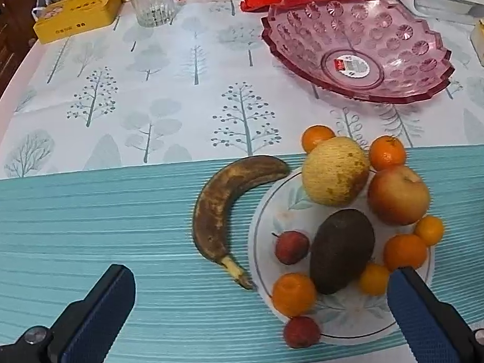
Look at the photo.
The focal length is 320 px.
The dark avocado is the target; the vertical direction the brown banana needs to travel in the image is down.
With the brown banana as the reference, the dark avocado lies to the right in the picture.
